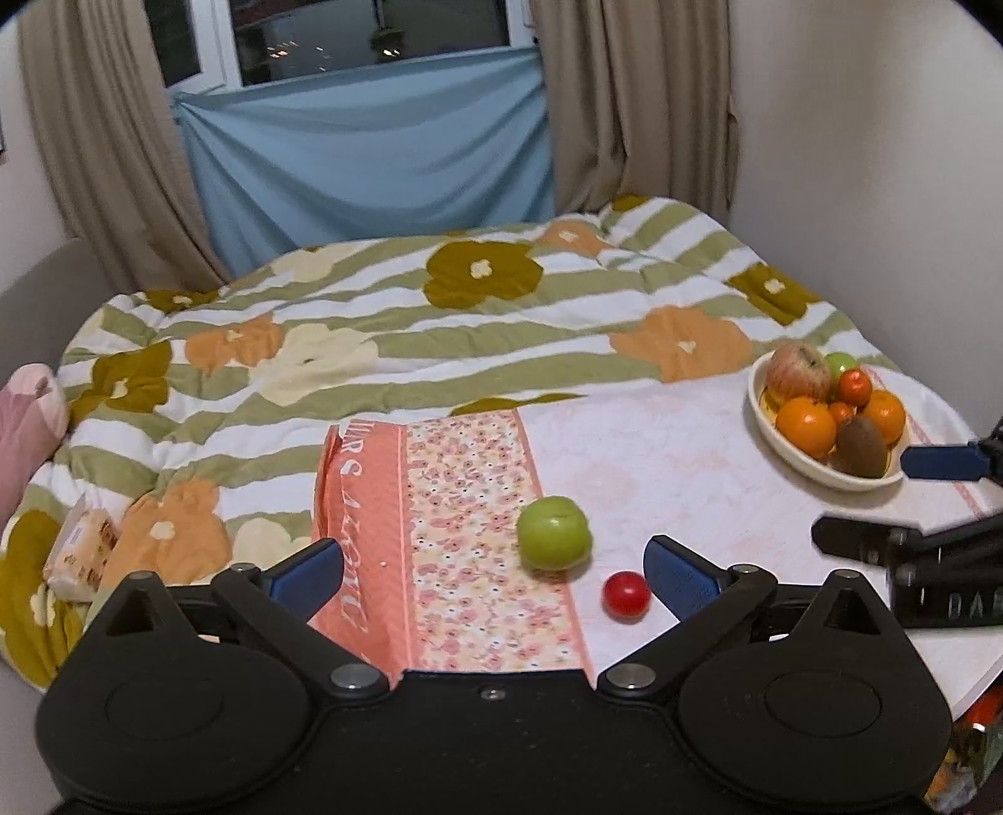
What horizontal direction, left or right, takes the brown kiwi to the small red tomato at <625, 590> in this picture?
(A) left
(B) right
A
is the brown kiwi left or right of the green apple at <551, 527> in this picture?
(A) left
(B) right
B
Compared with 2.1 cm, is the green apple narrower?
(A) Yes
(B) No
B
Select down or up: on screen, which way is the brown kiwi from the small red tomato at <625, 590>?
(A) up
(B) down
A
